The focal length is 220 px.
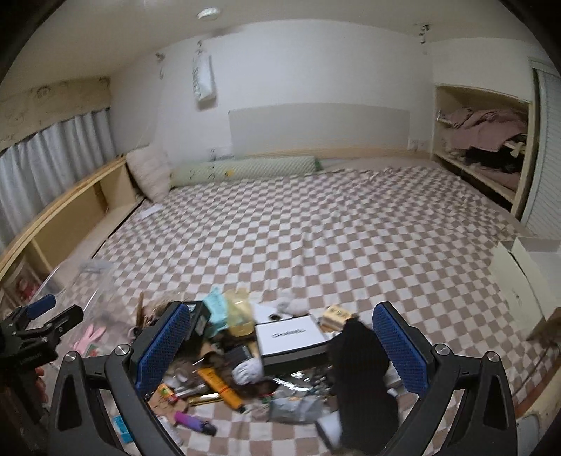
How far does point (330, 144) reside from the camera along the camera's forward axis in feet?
3.956

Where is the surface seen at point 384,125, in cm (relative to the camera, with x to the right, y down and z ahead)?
(64.3, -73.0, 111.7)

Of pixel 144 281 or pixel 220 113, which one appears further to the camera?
pixel 220 113

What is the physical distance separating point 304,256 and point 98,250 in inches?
34.48

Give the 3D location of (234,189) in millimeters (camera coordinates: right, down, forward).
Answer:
(-251, -263, 1078)

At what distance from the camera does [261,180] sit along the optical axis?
1.140m

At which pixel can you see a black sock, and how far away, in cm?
(361, 379), 24.5 cm

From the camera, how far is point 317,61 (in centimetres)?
89.1

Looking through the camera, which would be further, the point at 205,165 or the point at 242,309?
the point at 205,165

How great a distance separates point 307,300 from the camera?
508 millimetres

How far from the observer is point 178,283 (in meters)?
0.587

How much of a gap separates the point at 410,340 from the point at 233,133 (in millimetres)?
1320

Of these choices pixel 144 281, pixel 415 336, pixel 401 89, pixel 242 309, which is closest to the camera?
pixel 415 336

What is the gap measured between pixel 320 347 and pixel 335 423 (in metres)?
0.129

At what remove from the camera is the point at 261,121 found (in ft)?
3.656

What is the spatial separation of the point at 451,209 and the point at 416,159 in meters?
0.629

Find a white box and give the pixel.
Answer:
(519, 281)

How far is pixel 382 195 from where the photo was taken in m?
0.885

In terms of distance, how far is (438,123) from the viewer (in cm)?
103.2
